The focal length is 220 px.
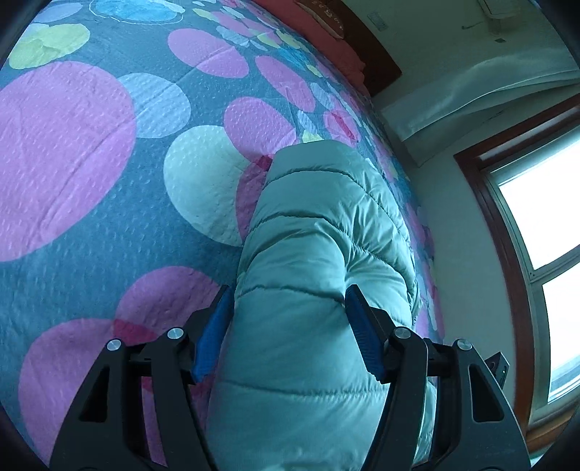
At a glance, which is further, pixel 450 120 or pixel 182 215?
pixel 450 120

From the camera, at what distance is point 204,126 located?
0.176 meters

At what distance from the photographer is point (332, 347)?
99 millimetres

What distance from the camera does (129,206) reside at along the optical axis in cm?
10.9

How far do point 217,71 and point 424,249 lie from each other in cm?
71.9

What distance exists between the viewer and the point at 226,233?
158 mm

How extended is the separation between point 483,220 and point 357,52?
4.602 feet

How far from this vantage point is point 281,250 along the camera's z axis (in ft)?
0.409

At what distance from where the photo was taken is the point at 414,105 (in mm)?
663

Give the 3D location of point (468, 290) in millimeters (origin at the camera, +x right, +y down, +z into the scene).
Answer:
(589, 186, 551)

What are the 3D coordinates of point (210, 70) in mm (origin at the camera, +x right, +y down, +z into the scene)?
(-95, -196, 201)

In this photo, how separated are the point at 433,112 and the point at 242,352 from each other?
95.1 cm

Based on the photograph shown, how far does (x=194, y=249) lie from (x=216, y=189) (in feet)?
0.177

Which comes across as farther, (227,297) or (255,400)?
(227,297)

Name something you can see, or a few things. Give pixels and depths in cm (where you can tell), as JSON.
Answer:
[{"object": "pale green puffer jacket", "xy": [312, 254], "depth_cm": 12.3}, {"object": "spotted bedspread", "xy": [91, 152]}, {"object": "window", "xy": [537, 203]}]

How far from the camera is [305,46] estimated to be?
67.8cm

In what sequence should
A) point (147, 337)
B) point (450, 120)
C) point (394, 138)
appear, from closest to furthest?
1. point (147, 337)
2. point (450, 120)
3. point (394, 138)

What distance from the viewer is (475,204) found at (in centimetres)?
63.3
